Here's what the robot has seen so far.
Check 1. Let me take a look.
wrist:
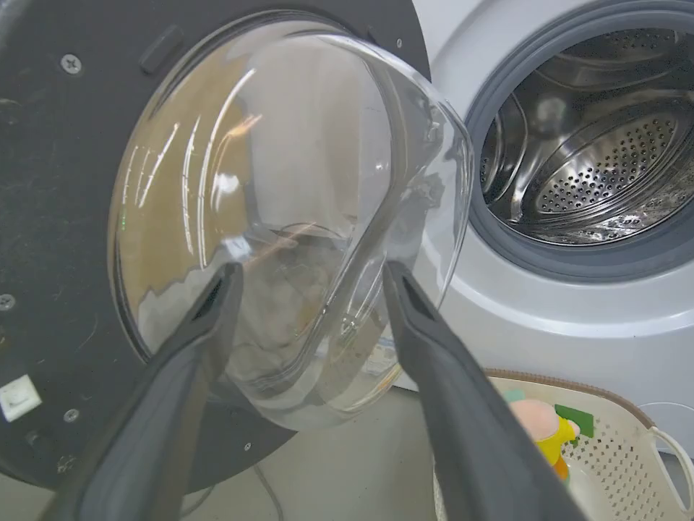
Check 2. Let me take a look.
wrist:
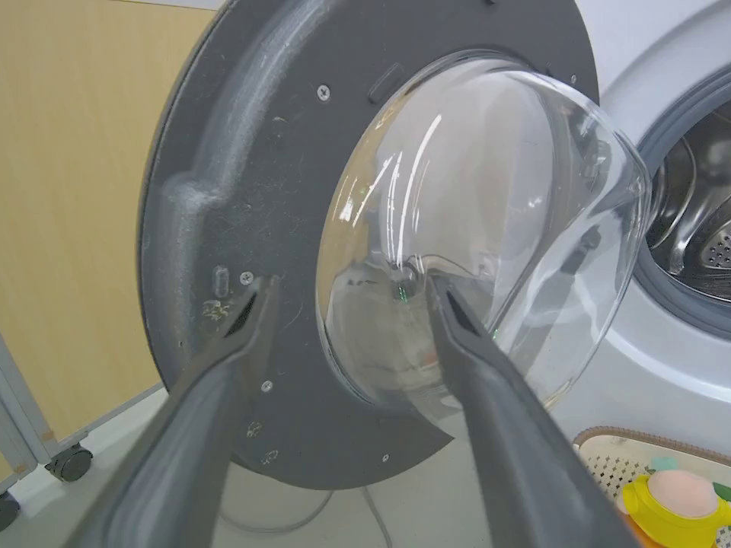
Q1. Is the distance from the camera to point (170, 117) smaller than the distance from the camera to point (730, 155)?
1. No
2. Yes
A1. 2

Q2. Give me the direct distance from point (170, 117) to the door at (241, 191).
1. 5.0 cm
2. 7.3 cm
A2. 1

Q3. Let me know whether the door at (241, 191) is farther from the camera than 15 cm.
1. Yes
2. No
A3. 1

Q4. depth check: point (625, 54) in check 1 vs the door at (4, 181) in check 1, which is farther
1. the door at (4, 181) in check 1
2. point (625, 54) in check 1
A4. 2

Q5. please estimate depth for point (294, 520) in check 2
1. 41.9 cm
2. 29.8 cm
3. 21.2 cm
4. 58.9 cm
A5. 4

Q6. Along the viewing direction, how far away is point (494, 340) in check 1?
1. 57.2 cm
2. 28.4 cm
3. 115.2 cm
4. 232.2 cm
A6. 1

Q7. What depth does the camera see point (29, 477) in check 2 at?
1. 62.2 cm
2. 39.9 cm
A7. 1

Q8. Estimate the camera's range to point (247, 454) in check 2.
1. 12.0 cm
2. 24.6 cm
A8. 2

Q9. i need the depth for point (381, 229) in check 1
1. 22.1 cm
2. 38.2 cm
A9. 1

